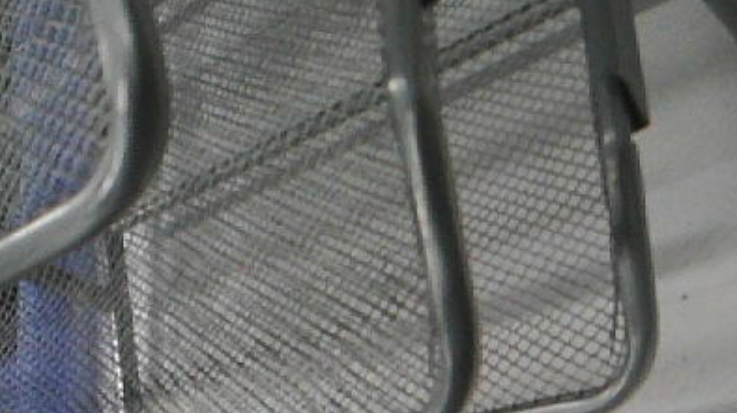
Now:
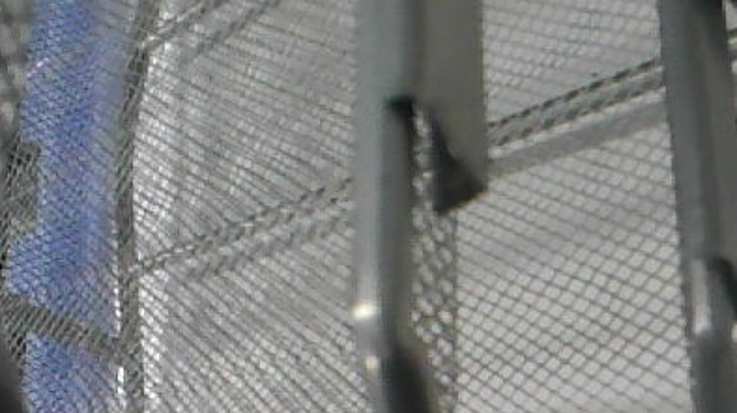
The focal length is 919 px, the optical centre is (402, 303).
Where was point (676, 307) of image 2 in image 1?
[597, 187]
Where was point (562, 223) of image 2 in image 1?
[500, 134]
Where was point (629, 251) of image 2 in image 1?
[557, 149]
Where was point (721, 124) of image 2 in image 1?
out of view
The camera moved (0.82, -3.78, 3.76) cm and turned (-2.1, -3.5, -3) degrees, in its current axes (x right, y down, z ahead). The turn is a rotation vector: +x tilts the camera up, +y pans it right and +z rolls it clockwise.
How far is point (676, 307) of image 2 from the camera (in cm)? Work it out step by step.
Match in image 1: (597, 187)
Lens distortion: small
With the camera's turn undone = (597, 187) rotated by (2.1, 3.5, 3) degrees = (665, 163)
Disparity in y = 163 - 307 = -144 px
Pixels from centre = 163 - 303 = -140 px
Depth = (focal length · move down - pixels from centre · move ahead) / disparity = (919 · (-3.78) - (-140) · 3.76) / (-144) = (-3473.82 - (-526.4)) / (-144) = -2947.42 / (-144) = 20.5 cm
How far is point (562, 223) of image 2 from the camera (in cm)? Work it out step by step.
Match in image 1: (500, 134)
Lens distortion: small
With the camera's turn undone = (500, 134) rotated by (2.1, 3.5, 3) degrees = (568, 104)
Disparity in y = 104 - 223 = -119 px
Pixels from centre = 104 - 303 = -199 px
Depth = (focal length · move down - pixels from centre · move ahead) / disparity = (919 · (-3.78) - (-199) · 3.76) / (-119) = (-3473.82 - (-748.24)) / (-119) = -2725.58 / (-119) = 22.9 cm
